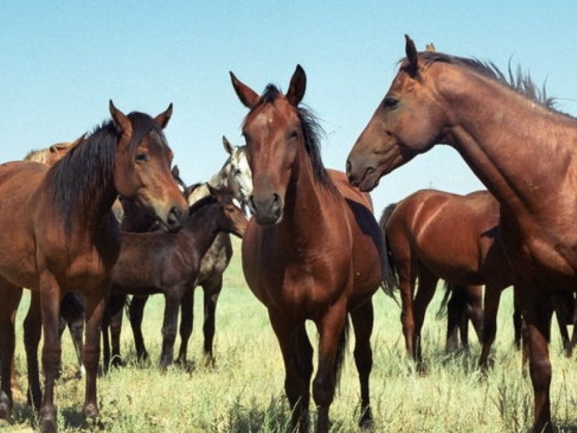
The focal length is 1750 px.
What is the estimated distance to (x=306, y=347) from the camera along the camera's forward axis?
11461 millimetres

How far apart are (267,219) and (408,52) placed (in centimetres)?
151

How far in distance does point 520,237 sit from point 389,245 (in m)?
13.5

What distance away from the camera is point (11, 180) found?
14826 millimetres

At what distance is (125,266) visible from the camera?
66.9ft

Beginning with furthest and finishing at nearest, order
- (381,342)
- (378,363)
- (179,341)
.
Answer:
(179,341), (381,342), (378,363)

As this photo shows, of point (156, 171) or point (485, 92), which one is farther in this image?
point (156, 171)

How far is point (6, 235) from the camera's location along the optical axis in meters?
13.5

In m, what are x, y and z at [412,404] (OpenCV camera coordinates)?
(0.91, 1.38, 12.87)

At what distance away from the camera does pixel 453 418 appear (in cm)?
1201

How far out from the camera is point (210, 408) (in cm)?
1145

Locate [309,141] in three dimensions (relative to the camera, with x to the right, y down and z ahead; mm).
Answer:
(128, -450, 10578)

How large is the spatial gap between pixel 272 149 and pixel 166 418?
310 cm

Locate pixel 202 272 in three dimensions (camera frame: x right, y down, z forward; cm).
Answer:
(-112, 72, 2271)

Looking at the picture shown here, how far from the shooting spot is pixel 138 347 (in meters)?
20.8

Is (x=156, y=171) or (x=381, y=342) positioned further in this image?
(x=381, y=342)

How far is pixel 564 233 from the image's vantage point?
31.3 feet

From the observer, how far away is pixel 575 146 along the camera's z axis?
32.5 ft

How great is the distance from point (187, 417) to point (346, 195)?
7.71 feet

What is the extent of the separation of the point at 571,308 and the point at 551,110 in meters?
3.96

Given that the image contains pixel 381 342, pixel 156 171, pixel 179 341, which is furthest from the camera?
pixel 179 341

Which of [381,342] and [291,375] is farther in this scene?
[381,342]

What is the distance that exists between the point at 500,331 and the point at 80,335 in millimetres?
9946
